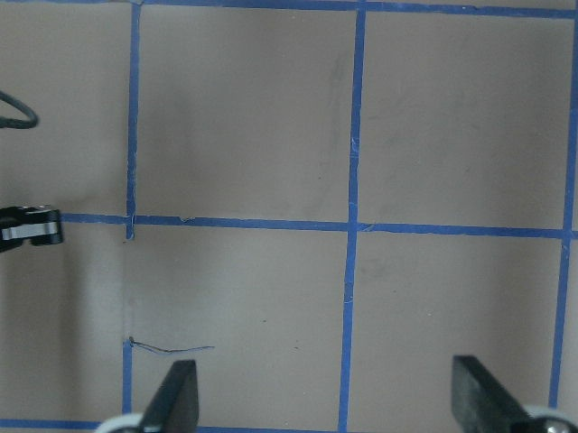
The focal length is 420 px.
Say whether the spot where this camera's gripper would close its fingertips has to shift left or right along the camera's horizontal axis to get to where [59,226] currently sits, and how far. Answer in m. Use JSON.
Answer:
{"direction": "left", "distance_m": 0.220}

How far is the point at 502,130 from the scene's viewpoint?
1.511 ft

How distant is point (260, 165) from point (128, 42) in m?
0.196

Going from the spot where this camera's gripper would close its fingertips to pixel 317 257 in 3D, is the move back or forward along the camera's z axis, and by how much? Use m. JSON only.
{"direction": "forward", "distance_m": 0.310}

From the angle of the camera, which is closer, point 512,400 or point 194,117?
point 512,400

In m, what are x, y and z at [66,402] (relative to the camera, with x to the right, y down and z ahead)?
(-0.258, 0.215, 0.481)

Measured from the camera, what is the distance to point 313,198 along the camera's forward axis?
1.529 feet

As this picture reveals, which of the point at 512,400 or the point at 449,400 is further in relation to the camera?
the point at 449,400

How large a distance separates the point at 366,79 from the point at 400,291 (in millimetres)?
238

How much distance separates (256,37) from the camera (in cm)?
45.6

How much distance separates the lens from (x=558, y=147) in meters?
0.461

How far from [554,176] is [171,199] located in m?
0.426

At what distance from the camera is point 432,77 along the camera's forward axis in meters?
0.457

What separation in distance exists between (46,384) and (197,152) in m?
0.319

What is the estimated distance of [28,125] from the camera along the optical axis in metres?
0.461

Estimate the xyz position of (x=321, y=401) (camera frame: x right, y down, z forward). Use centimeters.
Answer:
(3.4, 21.2, 47.9)

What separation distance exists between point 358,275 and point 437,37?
27.4cm

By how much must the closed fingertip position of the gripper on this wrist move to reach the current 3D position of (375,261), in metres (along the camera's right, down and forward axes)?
(0.083, -0.008, 0.310)

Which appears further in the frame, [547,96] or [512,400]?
[547,96]

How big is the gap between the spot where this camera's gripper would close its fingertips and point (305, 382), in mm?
344

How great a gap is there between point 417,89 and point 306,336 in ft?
0.983

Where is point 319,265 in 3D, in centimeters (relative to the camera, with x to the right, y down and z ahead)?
(3.2, 5.5, 47.0)

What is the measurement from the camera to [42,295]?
47.4cm

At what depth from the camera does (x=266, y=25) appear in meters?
0.455

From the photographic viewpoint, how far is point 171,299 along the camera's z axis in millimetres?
474
